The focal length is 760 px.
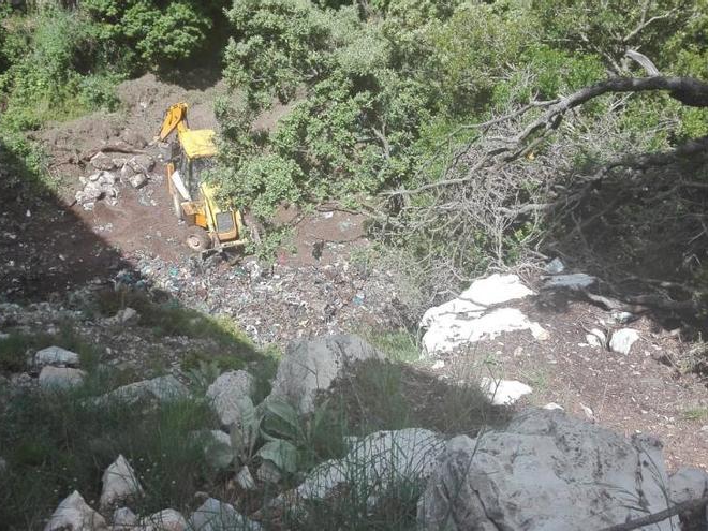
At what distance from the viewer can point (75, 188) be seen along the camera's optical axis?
42.5ft

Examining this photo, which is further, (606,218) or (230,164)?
(230,164)

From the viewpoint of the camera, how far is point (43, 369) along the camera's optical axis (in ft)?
19.1

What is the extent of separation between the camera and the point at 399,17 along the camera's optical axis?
460 inches

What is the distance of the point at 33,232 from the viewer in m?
11.7

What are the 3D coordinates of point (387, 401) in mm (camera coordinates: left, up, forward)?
(-178, -721, 4053)

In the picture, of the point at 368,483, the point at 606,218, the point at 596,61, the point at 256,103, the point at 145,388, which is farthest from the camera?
the point at 256,103

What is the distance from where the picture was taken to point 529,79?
9.10 metres

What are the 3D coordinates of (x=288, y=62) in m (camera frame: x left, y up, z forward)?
(0.95, 2.93, 11.00)

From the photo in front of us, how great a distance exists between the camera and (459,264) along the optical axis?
724 centimetres

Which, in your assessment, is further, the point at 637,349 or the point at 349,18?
the point at 349,18

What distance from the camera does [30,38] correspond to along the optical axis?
14.8 m

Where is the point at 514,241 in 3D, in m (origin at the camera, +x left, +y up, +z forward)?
(-1.47, 0.22, 7.06)

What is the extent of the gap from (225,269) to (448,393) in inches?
277

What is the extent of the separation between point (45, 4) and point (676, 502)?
15601 millimetres

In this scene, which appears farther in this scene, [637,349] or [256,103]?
[256,103]

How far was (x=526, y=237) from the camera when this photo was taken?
6.77 metres

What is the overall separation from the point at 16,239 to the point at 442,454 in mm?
10323

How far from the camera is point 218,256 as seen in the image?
11.1 m

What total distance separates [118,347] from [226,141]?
13.8 feet

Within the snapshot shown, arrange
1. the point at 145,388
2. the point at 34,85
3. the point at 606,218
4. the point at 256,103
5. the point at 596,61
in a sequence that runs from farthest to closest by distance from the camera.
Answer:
1. the point at 34,85
2. the point at 256,103
3. the point at 596,61
4. the point at 606,218
5. the point at 145,388

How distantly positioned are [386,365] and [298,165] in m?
6.88

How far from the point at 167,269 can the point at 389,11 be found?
5363 mm
